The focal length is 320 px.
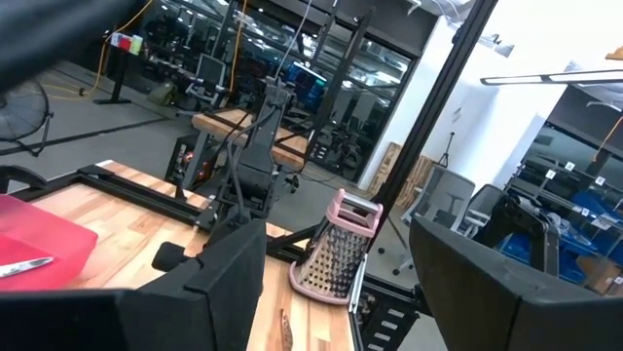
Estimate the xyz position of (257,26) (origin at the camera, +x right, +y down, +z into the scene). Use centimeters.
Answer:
(-84.1, -227.8, 470.9)

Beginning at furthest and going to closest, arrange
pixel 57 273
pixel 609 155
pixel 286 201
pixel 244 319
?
pixel 609 155
pixel 286 201
pixel 57 273
pixel 244 319

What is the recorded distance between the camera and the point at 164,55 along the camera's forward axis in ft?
14.929

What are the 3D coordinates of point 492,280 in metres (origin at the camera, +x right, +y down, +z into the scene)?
(0.038, 0.021, 0.066)

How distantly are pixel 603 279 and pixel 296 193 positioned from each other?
4844mm

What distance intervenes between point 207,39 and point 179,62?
0.541 metres

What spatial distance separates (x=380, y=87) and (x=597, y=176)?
3395 mm

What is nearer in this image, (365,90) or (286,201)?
(286,201)

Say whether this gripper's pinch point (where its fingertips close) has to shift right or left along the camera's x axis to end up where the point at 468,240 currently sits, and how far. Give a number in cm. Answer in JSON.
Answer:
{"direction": "right", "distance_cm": 3.3}

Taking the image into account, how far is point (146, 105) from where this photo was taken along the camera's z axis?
4.862 m

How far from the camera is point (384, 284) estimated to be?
90.7cm

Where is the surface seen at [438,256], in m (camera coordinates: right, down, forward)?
(0.035, 0.022, 0.087)

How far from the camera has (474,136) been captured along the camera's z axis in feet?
15.086

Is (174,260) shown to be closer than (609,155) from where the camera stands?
Yes

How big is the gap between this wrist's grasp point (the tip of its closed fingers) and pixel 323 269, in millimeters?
639

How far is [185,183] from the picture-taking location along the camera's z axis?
2.176 metres

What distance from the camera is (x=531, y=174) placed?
458.1cm

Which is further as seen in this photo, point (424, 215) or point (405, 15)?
point (405, 15)

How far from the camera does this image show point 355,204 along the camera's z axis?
2.371 ft

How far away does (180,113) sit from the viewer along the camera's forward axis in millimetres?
4952

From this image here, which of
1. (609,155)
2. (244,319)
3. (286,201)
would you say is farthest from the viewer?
(609,155)

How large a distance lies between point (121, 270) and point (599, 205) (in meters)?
6.040

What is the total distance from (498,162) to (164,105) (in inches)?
198.62

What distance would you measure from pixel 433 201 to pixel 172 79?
4.044 metres

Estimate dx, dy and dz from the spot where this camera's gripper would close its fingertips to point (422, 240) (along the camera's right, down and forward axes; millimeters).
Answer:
(23, 0, -13)

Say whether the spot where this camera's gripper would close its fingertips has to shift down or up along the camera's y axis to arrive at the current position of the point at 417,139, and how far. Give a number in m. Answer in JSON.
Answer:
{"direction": "up", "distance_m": 0.113}

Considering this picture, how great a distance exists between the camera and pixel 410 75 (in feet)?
16.262
